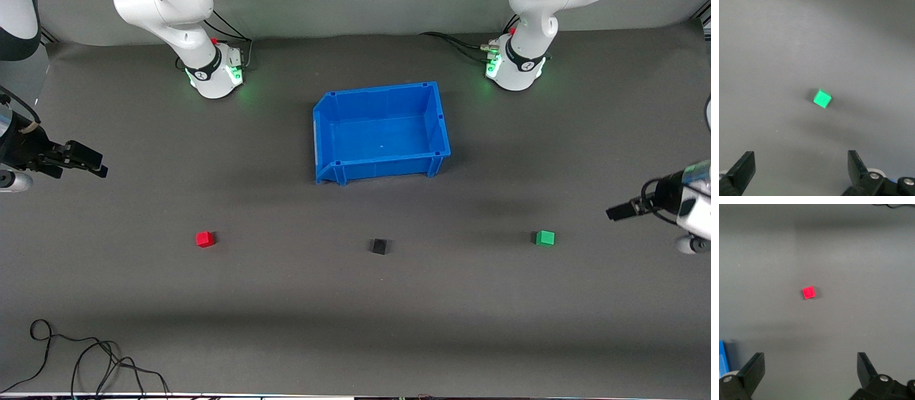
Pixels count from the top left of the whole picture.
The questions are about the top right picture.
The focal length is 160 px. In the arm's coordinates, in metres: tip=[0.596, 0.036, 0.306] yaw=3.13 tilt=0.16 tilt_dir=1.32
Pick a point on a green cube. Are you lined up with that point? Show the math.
Green cube: at (822, 98)
Where the gripper would land: (812, 96)
Gap right in the image ≈ 0.030 m
Gap up in the image ≈ -0.001 m
Image right, in the arm's axes = (cos(yaw), sin(yaw)) = (cos(3.13), sin(3.13)) = (-1.000, 0.012)
Image up, in the arm's axes = (-sin(yaw), cos(yaw)) = (-0.012, -1.000)
Move = gap right * image right + gap up * image up = 0.030 * (-1.000, 0.012) + (-0.001) * (-0.012, -1.000) = (-0.030, 0.001) m
Goal = tip + move = (0.596, 0.036) + (-0.030, 0.001) = (0.566, 0.037) m
Distance to move = sqrt((-0.030)^2 + 0.001^2) = 0.030 m
Lined up (within 0.02 m)? 0.030 >= 0.02, so no
